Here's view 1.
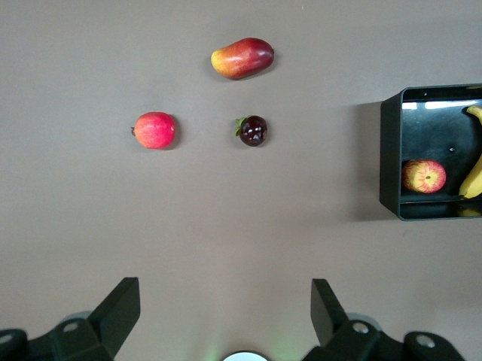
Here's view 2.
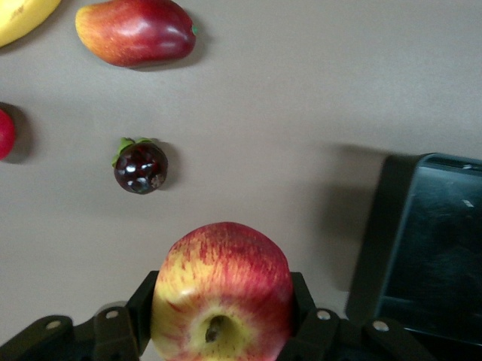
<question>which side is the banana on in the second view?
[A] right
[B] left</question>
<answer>B</answer>
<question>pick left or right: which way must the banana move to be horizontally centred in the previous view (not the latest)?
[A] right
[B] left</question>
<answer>B</answer>
